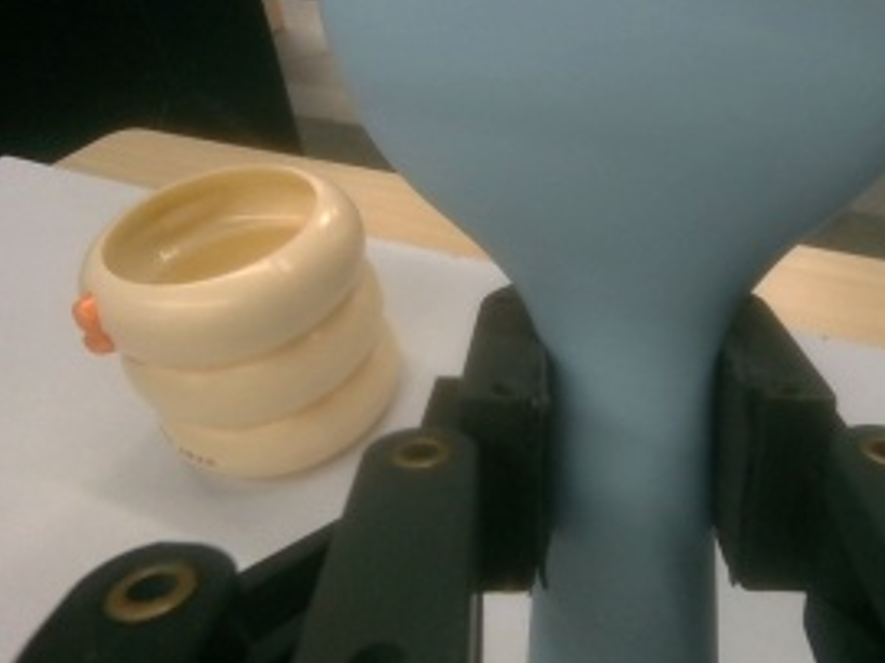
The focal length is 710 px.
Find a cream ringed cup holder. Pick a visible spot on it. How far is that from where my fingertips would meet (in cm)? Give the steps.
Where the fingertips would meet: at (609, 345), depth ≈ 11.2 cm
Cream ringed cup holder: at (230, 292), depth ≈ 23.6 cm
Ahead = object depth - fingertip depth = 23.6 - 11.2 = 12.4 cm
Right of the fingertips ≈ -11.6 cm
Down from the fingertips ≈ -0.8 cm
Straight-line distance = √(ahead² + right² + down²) = √(12.4² + (-11.6)² + (-0.8)²) = 17.0 cm
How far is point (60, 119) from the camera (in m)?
1.01
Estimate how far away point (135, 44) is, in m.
1.09
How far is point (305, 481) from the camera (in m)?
0.29
